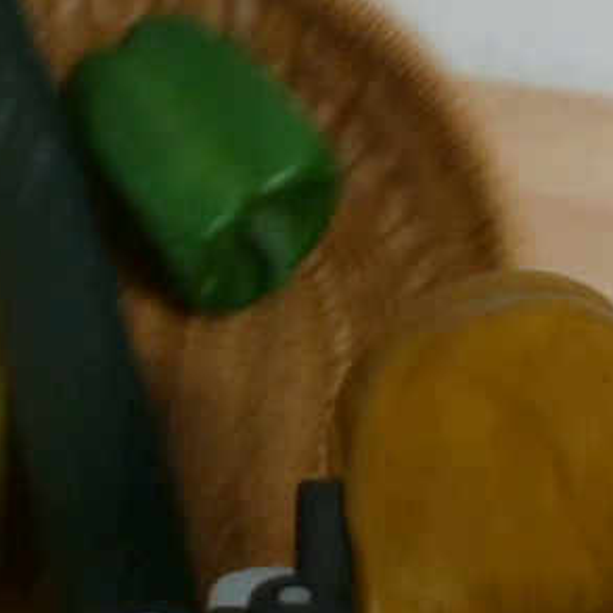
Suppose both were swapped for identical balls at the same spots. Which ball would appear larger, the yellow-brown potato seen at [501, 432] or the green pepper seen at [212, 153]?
the yellow-brown potato

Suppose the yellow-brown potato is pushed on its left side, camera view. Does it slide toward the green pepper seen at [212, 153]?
no

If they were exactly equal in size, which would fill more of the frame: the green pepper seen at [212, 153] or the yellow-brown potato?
the yellow-brown potato

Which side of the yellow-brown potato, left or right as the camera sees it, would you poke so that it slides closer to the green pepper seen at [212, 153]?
right

